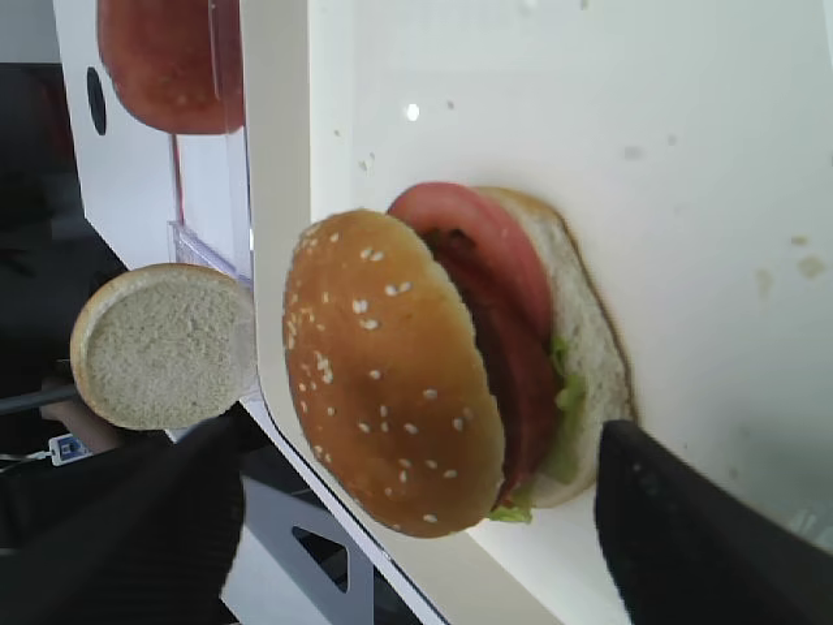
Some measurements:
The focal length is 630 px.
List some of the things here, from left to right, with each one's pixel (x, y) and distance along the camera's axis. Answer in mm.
1. white bottom bun: [158, 347], 310 mm
2. sesame seed burger bun: [391, 392], 135 mm
3. red tomato slice: [480, 231], 155 mm
4. green lettuce leaf: [503, 513], 172 mm
5. green lettuce leaf: [560, 349], 151 mm
6. green lettuce leaf: [561, 464], 157 mm
7. white bottom bun: [594, 353], 152 mm

